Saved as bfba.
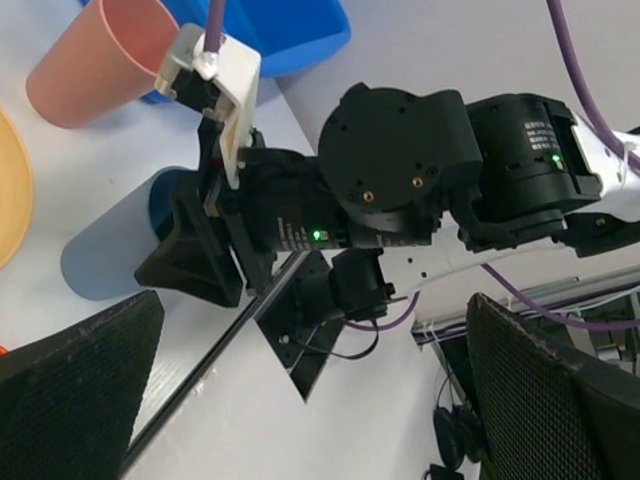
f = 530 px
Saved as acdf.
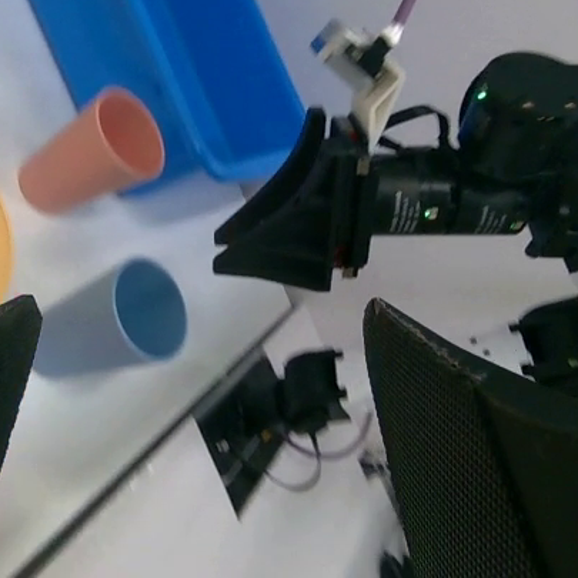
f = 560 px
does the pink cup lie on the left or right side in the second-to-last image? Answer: Left
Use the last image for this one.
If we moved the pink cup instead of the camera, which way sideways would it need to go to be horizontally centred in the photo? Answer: Right
